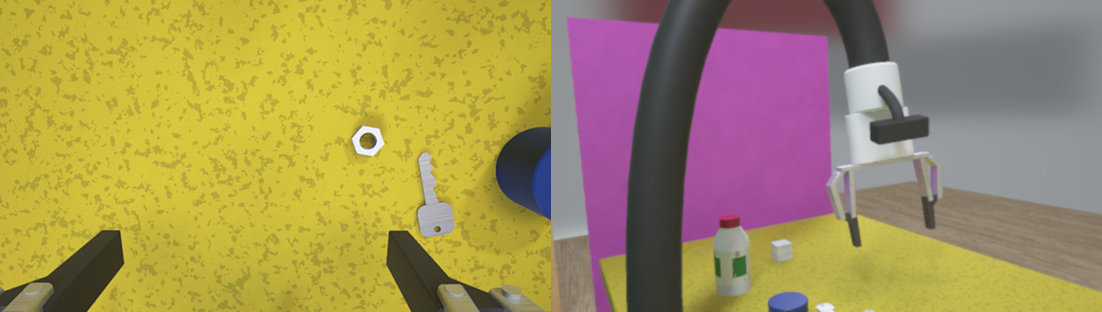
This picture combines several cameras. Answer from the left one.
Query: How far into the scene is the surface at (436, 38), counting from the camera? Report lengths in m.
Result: Close to 0.21 m.
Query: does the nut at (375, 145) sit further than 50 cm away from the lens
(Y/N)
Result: N.
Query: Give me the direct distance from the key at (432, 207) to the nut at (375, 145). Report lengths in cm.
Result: Somewhere around 5 cm.
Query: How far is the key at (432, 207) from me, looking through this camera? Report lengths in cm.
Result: Roughly 22 cm from the viewpoint.
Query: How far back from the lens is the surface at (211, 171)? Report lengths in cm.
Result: 23 cm, roughly.
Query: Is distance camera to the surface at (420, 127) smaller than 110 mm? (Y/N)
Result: N.
